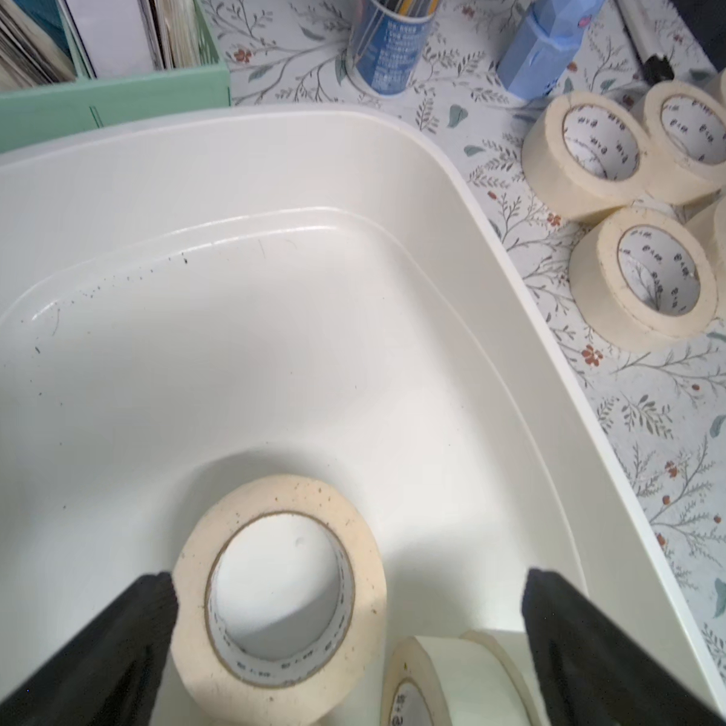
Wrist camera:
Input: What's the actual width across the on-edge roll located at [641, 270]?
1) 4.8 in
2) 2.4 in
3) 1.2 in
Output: 1
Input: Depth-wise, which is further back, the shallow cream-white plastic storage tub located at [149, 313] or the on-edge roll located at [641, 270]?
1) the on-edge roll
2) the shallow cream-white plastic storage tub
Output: 1
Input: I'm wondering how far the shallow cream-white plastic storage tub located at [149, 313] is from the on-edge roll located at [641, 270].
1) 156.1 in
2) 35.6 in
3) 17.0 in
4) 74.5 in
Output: 3
